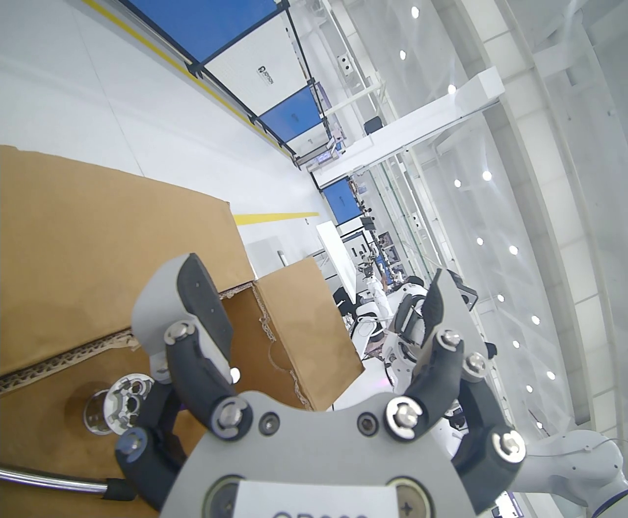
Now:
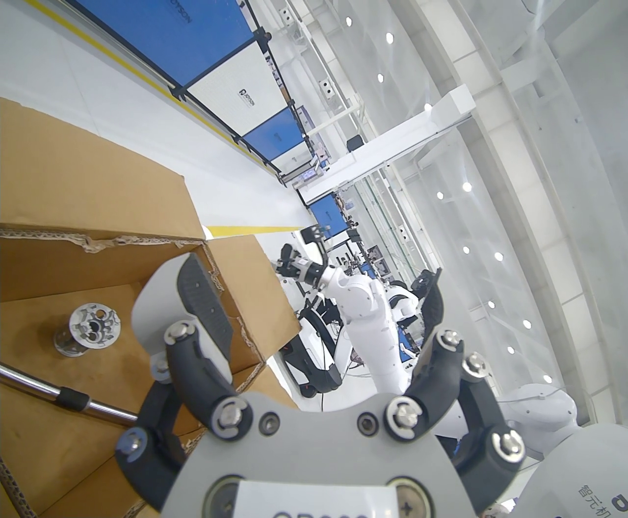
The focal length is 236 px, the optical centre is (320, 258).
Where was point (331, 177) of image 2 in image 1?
[346, 160]
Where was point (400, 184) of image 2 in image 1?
[418, 170]
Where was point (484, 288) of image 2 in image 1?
[494, 281]
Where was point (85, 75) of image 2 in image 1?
[99, 51]
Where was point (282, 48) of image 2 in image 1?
[300, 19]
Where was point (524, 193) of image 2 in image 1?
[547, 186]
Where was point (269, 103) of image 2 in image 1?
[288, 82]
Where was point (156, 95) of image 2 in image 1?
[172, 73]
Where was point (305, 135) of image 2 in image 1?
[323, 116]
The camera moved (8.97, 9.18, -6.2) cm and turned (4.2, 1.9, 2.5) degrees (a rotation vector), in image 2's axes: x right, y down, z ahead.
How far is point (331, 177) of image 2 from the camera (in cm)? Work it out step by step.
Same point in image 1: (346, 160)
Lens distortion: small
With the camera's turn undone = (346, 160) rotated by (-4.2, -1.9, -2.5) degrees = (334, 179)
Shift in x = 334 - 331 = 3 px, too small to triangulate
Depth by eye: about 730.0 cm
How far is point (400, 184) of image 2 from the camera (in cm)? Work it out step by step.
Same point in image 1: (418, 170)
Lens distortion: small
With the camera's turn undone = (418, 170) rotated by (-4.2, -1.9, -2.5) degrees = (403, 186)
Shift in x = 403 - 400 = 3 px, too small to triangulate
Depth by eye: about 853.4 cm
